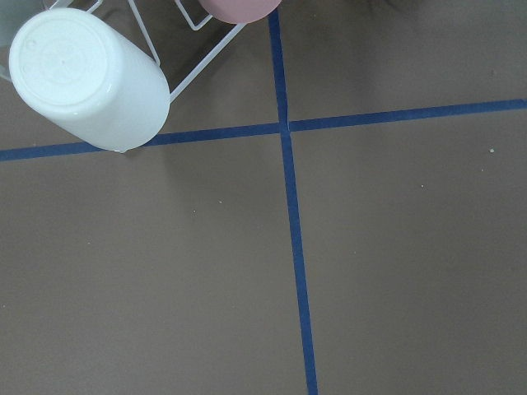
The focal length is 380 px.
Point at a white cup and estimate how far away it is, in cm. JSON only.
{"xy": [77, 72], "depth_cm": 19.3}
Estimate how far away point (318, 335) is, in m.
0.368
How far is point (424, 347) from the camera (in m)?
0.373
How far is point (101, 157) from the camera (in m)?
0.354
